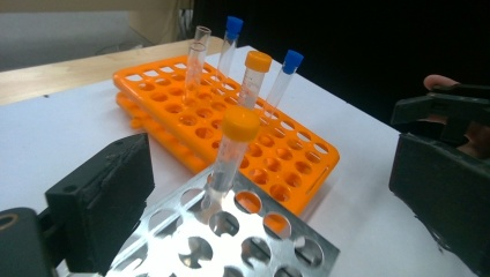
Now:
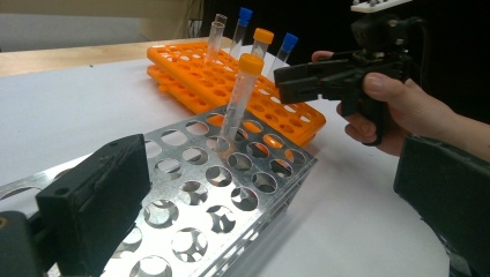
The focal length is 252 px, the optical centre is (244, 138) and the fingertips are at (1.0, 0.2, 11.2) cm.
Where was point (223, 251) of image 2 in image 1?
out of view
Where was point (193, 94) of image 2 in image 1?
[171, 133]
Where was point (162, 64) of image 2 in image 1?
[131, 94]
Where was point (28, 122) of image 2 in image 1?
out of view
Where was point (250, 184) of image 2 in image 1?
out of view
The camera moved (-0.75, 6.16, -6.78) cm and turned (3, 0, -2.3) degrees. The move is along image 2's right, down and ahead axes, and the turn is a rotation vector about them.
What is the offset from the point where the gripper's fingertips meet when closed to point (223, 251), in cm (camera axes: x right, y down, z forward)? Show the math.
In image 1: out of view, so can't triangulate
Depth by eye ~ 13.4 cm
Right of the camera = (x - centre x) * depth / focal length = (223 - 244) * 13.4 / 252 = -1.1 cm
Down from the camera = (y - centre y) * depth / focal length = (251 - 138) * 13.4 / 252 = 6.0 cm
Offset = (right, down, depth) - fingertips = (-1.1, 6.0, 13.4) - (1.0, 0.2, 11.2) = (-2.1, 5.8, 2.2) cm
Between the fingers? no
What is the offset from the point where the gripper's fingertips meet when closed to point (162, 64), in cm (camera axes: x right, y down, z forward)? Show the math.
In image 1: (131, 94)
Lens distortion: small
Without the rotation = (131, 94) rotated by (-3, 0, 2.3) degrees = (134, 103)
Parallax in y = 103 - 64 = 39 px
Pixels from centre = 103 - 138 = -35 px
Depth = (focal length * move down - pixels from centre * move ahead) / parallax = (252 * 6.16 - (-35) * (-6.78)) / 39 = (1552.32 - 237.3) / 39 = 1315.02 / 39 = 33.7 cm
Right of the camera ~ -11.1 cm
Down from the camera ~ -10.0 cm
Offset = (right, down, depth) - fingertips = (-11.1, -10.0, 33.7) - (1.0, 0.2, 11.2) = (-12.1, -10.2, 22.5) cm
Between the fingers? no
